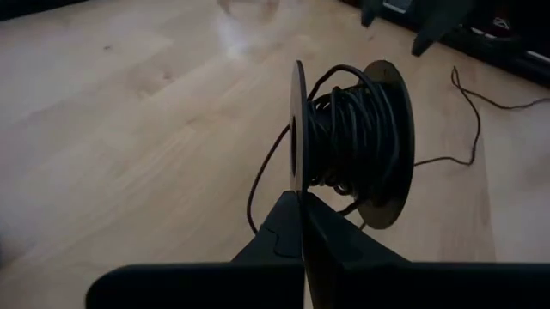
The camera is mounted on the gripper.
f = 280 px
Say how far the small flat-flanged black spool at column 352, row 142 is from the point at column 440, row 157. Answer in inches. Round it. 9 in.
Estimate the camera's range to the small flat-flanged black spool at column 352, row 142. Answer in inches. Round it. 4 in.
the depth at the point at column 440, row 157 (inches)? Round it. 11 in.
How much farther from the viewer is the point at column 439, row 91 than the point at column 470, row 245 (inches)? Round it. 6 in.
